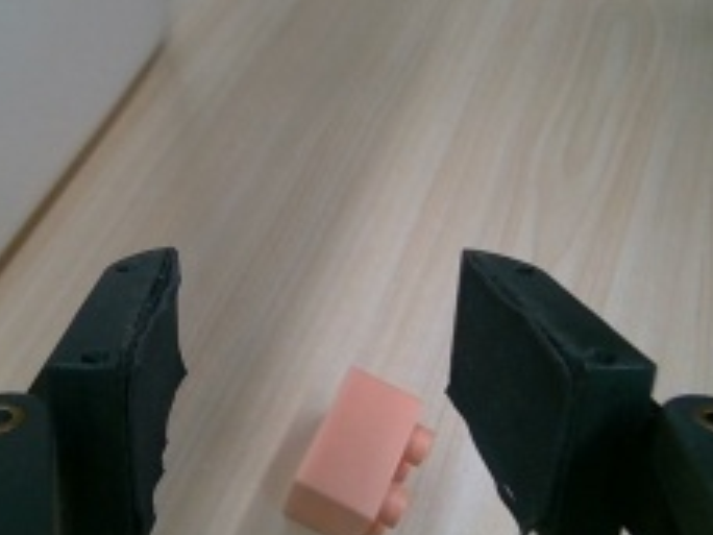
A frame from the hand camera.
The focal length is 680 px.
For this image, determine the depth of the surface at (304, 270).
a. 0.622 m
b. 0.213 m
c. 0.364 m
b

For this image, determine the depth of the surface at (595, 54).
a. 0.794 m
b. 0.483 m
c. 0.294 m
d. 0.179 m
c

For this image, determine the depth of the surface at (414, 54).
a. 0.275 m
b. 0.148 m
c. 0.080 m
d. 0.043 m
a

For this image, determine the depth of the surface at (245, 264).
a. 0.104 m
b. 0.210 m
b

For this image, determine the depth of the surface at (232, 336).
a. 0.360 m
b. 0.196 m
b

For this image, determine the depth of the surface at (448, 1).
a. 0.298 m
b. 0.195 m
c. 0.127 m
a

